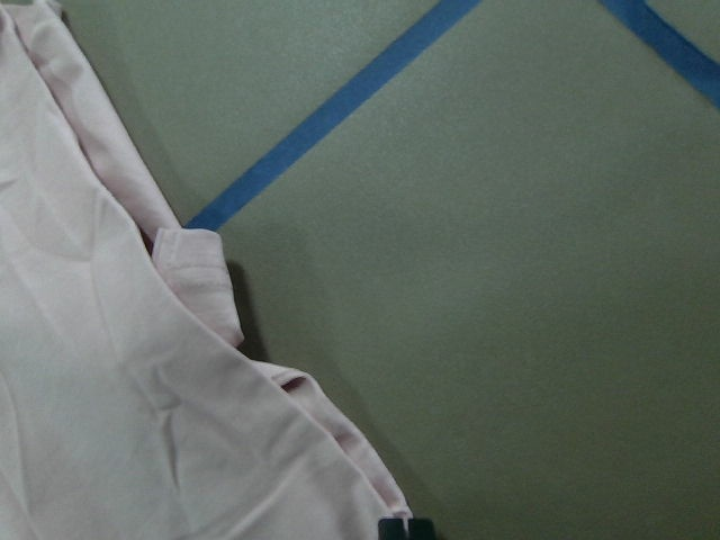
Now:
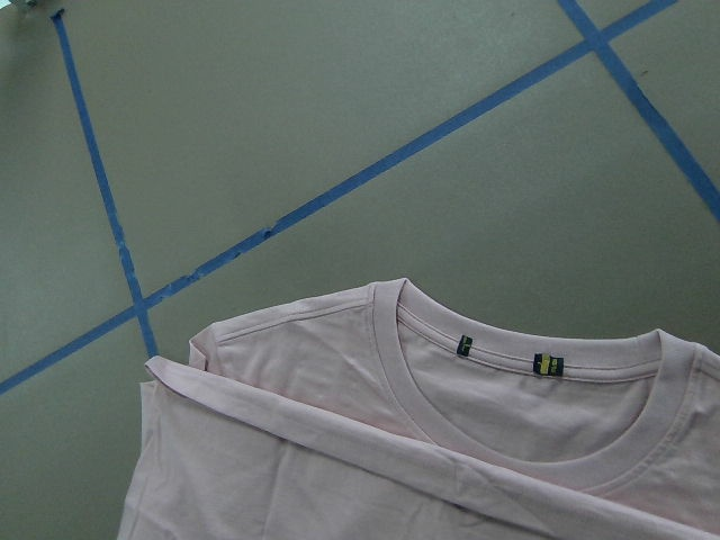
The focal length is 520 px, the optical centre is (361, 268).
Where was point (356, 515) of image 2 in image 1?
out of view
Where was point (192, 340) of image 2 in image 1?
out of view
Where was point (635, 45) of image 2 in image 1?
out of view
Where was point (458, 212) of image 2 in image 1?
[346, 316]
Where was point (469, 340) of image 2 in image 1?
out of view
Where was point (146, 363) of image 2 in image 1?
out of view
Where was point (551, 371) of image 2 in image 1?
out of view
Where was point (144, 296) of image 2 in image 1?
out of view
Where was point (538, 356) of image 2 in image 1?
out of view
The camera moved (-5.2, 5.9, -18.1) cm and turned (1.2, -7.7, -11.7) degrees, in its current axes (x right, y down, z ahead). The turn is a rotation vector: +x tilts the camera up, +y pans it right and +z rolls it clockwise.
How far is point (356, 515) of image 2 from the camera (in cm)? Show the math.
In image 1: out of view, so can't triangulate
Depth by eye: about 33.2 cm
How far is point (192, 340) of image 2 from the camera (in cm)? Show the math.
In image 1: out of view, so can't triangulate
Depth by eye: about 40.0 cm
